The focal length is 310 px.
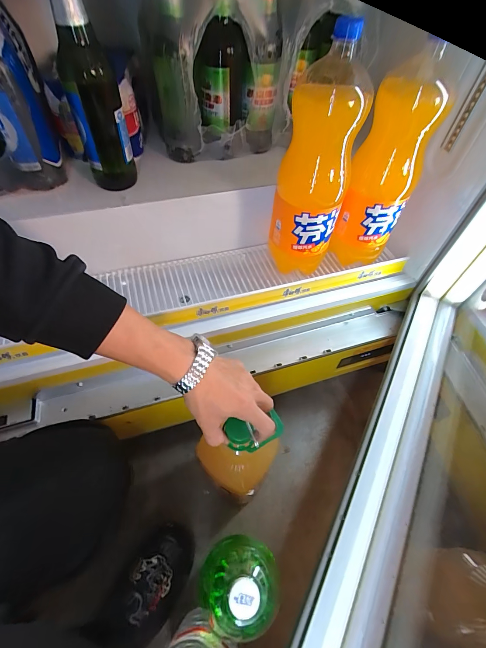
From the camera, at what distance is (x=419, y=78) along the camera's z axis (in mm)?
371

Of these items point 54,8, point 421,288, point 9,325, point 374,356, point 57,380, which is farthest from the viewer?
point 374,356

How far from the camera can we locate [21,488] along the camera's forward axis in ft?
1.157

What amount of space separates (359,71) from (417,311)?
16.26 inches

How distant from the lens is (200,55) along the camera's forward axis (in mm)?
479

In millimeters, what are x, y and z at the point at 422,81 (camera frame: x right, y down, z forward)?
(217, -293, 372)

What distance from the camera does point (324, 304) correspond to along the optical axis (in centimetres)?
56.7

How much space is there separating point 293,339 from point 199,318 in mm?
198

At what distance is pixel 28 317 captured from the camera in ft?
0.953

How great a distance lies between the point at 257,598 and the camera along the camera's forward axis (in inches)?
11.32

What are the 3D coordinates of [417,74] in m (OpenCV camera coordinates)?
(0.210, -0.301, 0.371)

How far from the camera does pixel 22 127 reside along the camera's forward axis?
407 millimetres

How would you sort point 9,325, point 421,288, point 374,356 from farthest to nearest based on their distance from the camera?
1. point 374,356
2. point 421,288
3. point 9,325

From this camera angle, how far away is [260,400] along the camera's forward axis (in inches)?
16.02

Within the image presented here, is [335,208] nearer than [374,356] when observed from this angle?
Yes

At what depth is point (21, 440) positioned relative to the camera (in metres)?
0.404

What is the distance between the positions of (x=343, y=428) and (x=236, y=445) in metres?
0.374

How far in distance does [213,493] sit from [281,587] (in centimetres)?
19.6

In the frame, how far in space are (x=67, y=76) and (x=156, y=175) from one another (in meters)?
0.173

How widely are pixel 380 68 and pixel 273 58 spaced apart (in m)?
0.185

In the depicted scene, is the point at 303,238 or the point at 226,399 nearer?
the point at 226,399

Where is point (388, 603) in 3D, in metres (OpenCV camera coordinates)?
(0.151, 0.289, 0.319)

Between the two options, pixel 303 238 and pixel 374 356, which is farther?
pixel 374 356
